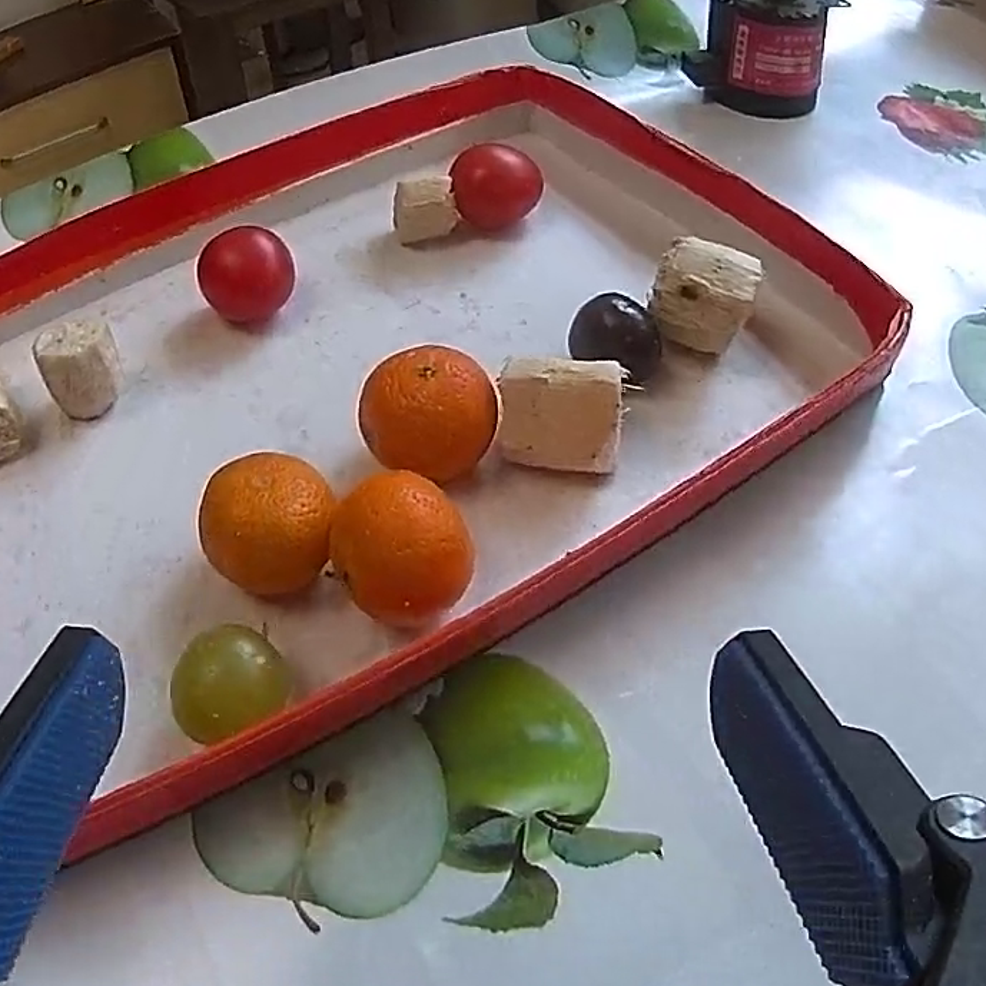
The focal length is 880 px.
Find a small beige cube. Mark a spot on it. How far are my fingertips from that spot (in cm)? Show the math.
Where the fingertips would meet: at (419, 644), depth ≈ 12.9 cm
Small beige cube: at (560, 407), depth ≈ 22.2 cm
Ahead = object depth - fingertip depth = 22.2 - 12.9 = 9.3 cm
Right of the fingertips ≈ 3.6 cm
Down from the fingertips ≈ -3.5 cm
Distance = √(ahead² + right² + down²) = √(9.3² + 3.6² + (-3.5)²) = 10.6 cm
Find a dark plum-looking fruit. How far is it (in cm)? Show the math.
Pixel: (607, 329)
Opposite edges: (576, 316), (661, 353)
Size in pixels = √((661 - 576)² + (353 - 316)²) = 93 px
Real size ≈ 2.7 cm
Depth = focal length · real size / size in pixels = 880 · 2.7 / 93 = 25.5 cm
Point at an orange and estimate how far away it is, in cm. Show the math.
Pixel: (425, 407)
Opposite edges: (362, 390), (495, 430)
Size in pixels = √((495 - 362)² + (430 - 390)²) = 139 px
Real size ≈ 3.6 cm
Depth = focal length · real size / size in pixels = 880 · 3.6 / 139 = 22.8 cm
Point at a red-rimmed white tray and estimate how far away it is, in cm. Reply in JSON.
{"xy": [83, 530], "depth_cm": 23.6}
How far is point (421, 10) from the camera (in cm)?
196.4
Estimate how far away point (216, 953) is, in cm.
15.6
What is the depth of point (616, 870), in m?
0.16
